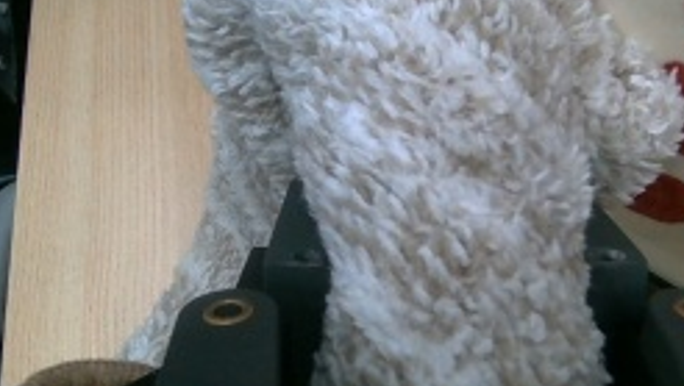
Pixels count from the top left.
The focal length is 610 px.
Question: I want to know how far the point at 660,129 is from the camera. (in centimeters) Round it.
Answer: roughly 8 centimeters

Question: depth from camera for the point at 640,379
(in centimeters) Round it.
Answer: roughly 7 centimeters

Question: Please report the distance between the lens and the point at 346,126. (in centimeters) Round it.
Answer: roughly 8 centimeters

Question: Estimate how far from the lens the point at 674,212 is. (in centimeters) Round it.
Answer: roughly 10 centimeters

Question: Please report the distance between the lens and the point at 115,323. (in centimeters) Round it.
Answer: roughly 16 centimeters

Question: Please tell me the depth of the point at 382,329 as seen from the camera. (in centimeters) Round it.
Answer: roughly 7 centimeters

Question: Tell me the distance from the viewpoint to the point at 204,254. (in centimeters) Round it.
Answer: roughly 14 centimeters

